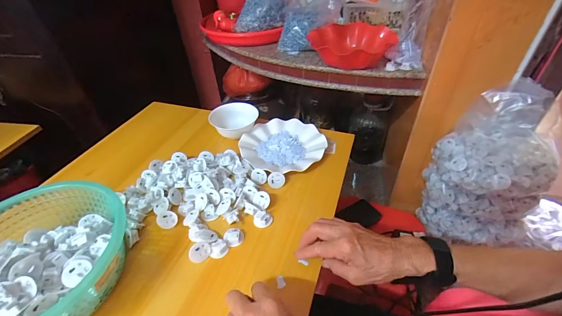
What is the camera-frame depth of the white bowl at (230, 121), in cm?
67.4
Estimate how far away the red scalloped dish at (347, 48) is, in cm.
74.5
